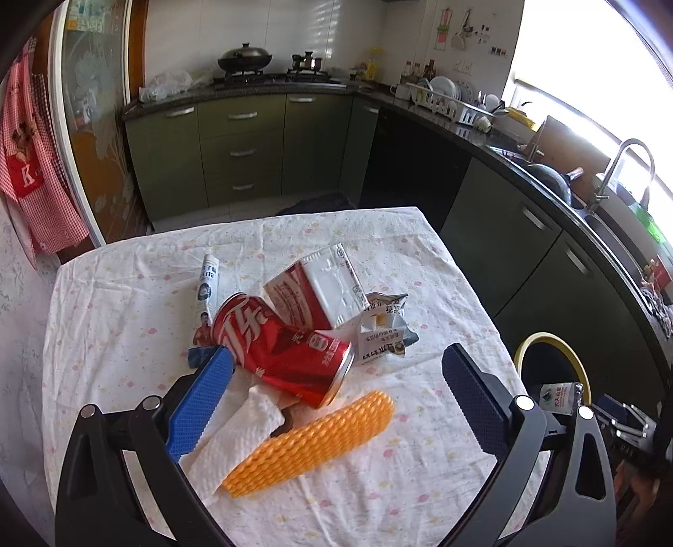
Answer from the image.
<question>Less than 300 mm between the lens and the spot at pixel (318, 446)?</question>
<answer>Yep</answer>
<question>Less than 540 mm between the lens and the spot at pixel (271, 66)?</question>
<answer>Nope</answer>
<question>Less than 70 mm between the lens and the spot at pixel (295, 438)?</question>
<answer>Nope</answer>
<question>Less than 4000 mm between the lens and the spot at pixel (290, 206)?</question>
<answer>Yep</answer>
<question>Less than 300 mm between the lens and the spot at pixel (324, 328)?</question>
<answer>Yep</answer>
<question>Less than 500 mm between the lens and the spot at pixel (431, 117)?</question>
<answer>Nope</answer>
